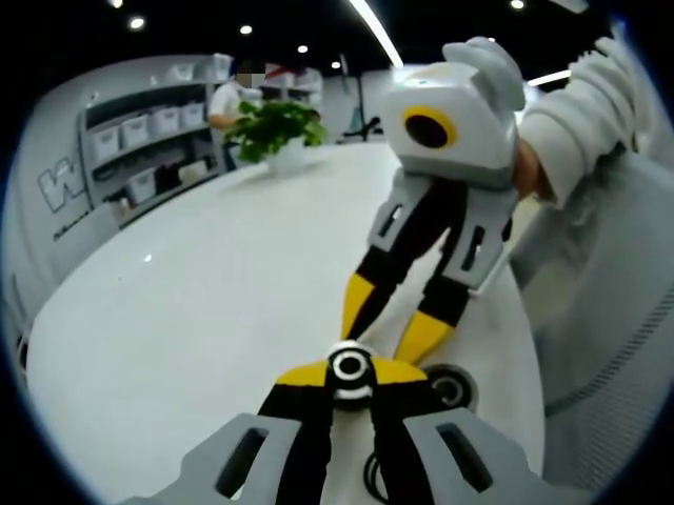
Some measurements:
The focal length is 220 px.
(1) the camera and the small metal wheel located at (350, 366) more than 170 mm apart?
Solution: Nope
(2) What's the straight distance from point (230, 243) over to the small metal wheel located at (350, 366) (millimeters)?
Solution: About 285 mm
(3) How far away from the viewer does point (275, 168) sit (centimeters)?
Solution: About 72.8 cm
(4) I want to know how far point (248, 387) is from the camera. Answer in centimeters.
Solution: About 12.8 cm
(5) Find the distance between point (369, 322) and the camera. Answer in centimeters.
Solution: About 15.2 cm
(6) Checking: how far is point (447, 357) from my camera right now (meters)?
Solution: About 0.137 m
